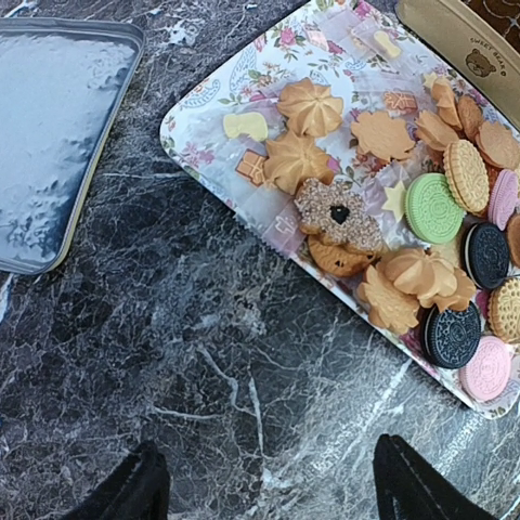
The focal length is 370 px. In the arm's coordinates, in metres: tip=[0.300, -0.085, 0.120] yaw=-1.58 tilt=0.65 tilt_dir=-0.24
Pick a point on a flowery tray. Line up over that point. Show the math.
Flowery tray: pixel (198, 107)
Going straight down, the gripper lands at: (239, 399)
Gap right in the picture ≈ -0.026 m
Gap up in the picture ≈ 0.173 m
Picture right, in the arm's axes = (cos(yaw), sin(yaw)) = (cos(-1.58), sin(-1.58)) = (-0.009, -1.000)
Picture up, in the arm's axes = (-sin(yaw), cos(yaw)) = (1.000, -0.009)
Move = gap right · picture right + gap up · picture up = -0.026 · (-0.009, -1.000) + 0.173 · (1.000, -0.009) = (0.173, 0.024) m
New position = tip + move = (0.300, -0.085) + (0.173, 0.024) = (0.473, -0.061) m
Distance to move = √(0.173² + 0.024²) = 0.175 m
Lined up already (within 0.02 m)? 0.175 ≥ 0.02, so no
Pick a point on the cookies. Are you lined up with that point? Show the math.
Cookies: pixel (434, 205)
Going straight down, the gripper lands at: (239, 399)
Gap right in the picture ≈ 0.116 m
Gap up in the picture ≈ 0.108 m
Picture right, in the arm's axes = (cos(yaw), sin(yaw)) = (cos(-1.58), sin(-1.58)) = (-0.009, -1.000)
Picture up, in the arm's axes = (-sin(yaw), cos(yaw)) = (1.000, -0.009)
Move = gap right · picture right + gap up · picture up = 0.116 · (-0.009, -1.000) + 0.108 · (1.000, -0.009) = (0.107, -0.117) m
New position = tip + move = (0.300, -0.085) + (0.107, -0.117) = (0.407, -0.202) m
Distance to move = √(0.107² + (-0.117)²) = 0.159 m
Lined up (within 0.02 m)? 0.159 ≥ 0.02, so no
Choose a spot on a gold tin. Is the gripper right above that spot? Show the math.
Gold tin: pixel (446, 42)
Going straight down, the gripper lands at: (239, 399)
Gap right in the picture ≈ 0.175 m
Gap up in the picture ≈ 0.268 m
Picture right, in the arm's axes = (cos(yaw), sin(yaw)) = (cos(-1.58), sin(-1.58)) = (-0.009, -1.000)
Picture up, in the arm's axes = (-sin(yaw), cos(yaw)) = (1.000, -0.009)
Move = gap right · picture right + gap up · picture up = 0.175 · (-0.009, -1.000) + 0.268 · (1.000, -0.009) = (0.266, -0.177) m
New position = tip + move = (0.300, -0.085) + (0.266, -0.177) = (0.566, -0.262) m
Distance to move = √(0.266² + (-0.177)²) = 0.320 m
Lined up (within 0.02 m)? 0.320 ≥ 0.02, so no
